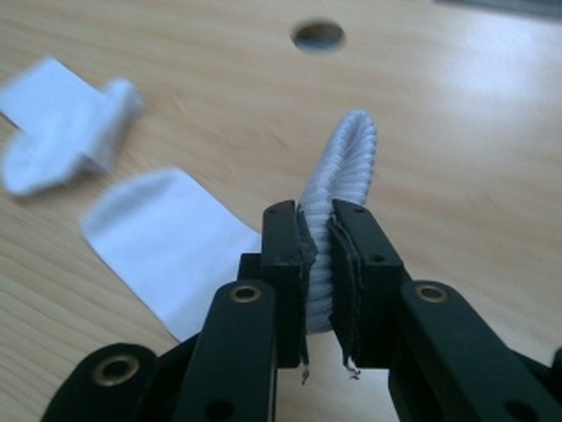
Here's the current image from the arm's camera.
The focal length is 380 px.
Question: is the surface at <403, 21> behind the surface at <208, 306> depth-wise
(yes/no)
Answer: Yes

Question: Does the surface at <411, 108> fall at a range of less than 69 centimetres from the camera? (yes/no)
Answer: Yes

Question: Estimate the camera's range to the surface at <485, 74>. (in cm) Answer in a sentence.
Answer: The estimated depth of the surface at <485, 74> from the camera is 31.9 centimetres.

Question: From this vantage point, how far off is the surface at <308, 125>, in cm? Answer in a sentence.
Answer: The surface at <308, 125> lies at roughly 30.8 centimetres from the camera.

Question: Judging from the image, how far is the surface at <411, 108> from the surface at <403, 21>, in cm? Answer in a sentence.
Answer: The straight-line distance between the surface at <411, 108> and the surface at <403, 21> is 11.0 centimetres.

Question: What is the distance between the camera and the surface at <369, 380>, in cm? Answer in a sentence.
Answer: From where the picture was taken, the surface at <369, 380> is about 21.3 centimetres away.

